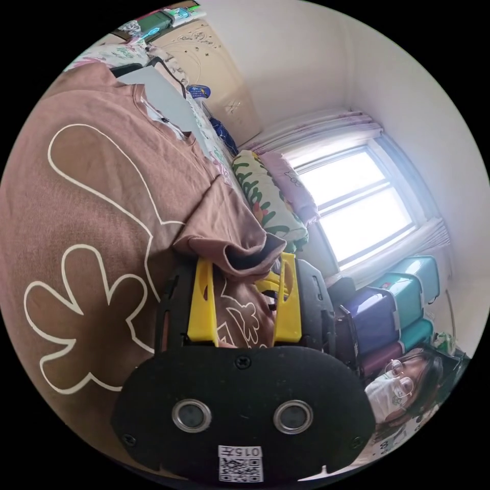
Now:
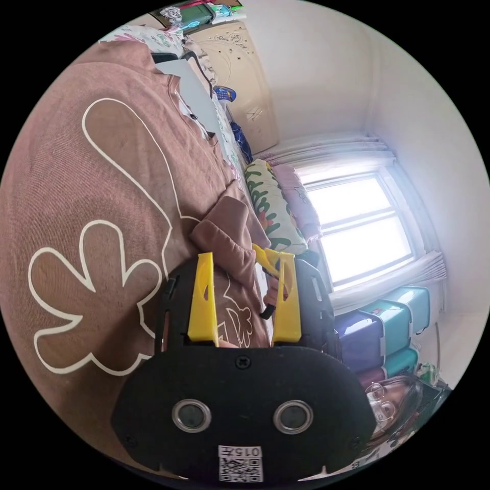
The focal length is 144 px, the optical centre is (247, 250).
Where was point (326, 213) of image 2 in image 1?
[321, 193]
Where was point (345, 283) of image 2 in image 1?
[350, 261]
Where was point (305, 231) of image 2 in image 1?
[302, 215]
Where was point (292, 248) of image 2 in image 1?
[291, 234]
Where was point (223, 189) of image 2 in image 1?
[208, 186]
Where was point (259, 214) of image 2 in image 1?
[253, 205]
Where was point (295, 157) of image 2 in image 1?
[281, 142]
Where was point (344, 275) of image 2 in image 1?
[348, 254]
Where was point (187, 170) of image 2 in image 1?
[163, 174]
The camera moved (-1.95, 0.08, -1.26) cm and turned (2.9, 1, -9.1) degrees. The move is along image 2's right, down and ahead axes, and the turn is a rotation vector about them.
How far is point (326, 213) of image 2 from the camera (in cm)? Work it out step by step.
Same point in image 1: (321, 193)
Lens distortion: too large to triangulate
Depth ≈ 202.6 cm
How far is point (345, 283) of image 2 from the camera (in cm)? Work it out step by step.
Same point in image 1: (350, 261)
Lens distortion: too large to triangulate
Depth ≈ 169.3 cm
